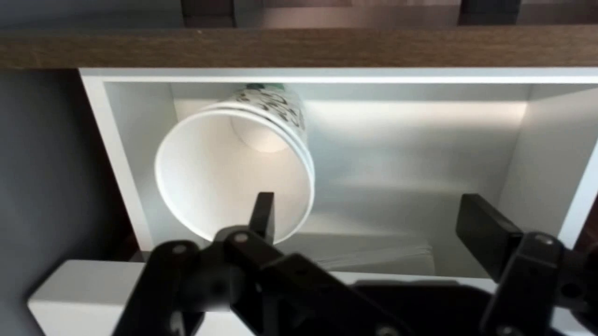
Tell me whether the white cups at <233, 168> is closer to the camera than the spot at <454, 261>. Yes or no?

yes

